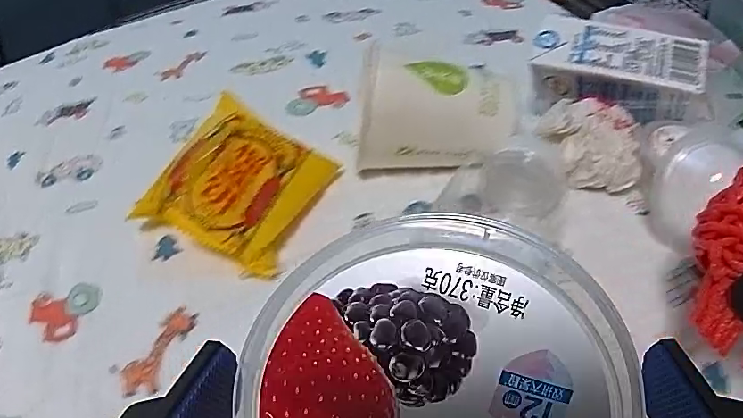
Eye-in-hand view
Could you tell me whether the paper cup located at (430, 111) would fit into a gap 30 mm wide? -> no
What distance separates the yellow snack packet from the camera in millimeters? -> ~265 mm
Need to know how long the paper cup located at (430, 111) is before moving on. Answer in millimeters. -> ~83 mm
